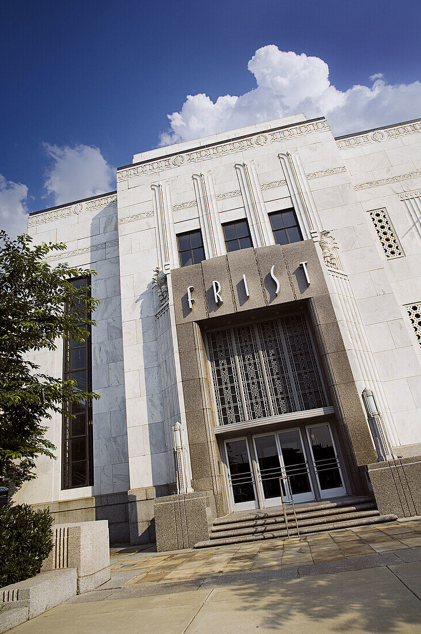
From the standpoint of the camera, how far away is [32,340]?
428 inches

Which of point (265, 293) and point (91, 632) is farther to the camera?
point (265, 293)

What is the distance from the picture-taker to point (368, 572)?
5.37 metres

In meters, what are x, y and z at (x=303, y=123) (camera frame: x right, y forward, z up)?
(4.44, 18.49, 9.18)

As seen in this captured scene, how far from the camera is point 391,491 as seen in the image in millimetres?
10539

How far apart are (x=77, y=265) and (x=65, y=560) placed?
1492cm

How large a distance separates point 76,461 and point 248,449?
740 cm

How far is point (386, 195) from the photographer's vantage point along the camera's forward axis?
17.8 meters

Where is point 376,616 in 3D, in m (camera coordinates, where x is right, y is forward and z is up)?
(1.64, 3.85, -2.96)

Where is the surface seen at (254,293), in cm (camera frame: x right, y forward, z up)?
(165, 1454, 89)

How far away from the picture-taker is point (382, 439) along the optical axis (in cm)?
1157

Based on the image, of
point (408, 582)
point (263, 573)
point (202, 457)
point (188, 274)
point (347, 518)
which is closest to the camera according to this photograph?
point (408, 582)

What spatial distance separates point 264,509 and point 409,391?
21.0ft

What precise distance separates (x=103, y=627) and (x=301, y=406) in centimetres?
1018

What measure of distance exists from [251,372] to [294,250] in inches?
194

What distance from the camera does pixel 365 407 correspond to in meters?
12.5

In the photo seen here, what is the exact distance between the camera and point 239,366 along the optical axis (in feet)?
48.6

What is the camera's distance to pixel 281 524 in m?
11.1

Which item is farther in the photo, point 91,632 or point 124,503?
point 124,503

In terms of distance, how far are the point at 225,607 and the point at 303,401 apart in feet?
31.6

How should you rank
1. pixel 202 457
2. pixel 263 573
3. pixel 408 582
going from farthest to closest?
pixel 202 457 → pixel 263 573 → pixel 408 582

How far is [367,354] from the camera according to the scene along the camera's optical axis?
45.7 ft

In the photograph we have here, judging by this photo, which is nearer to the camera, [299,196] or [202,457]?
[202,457]
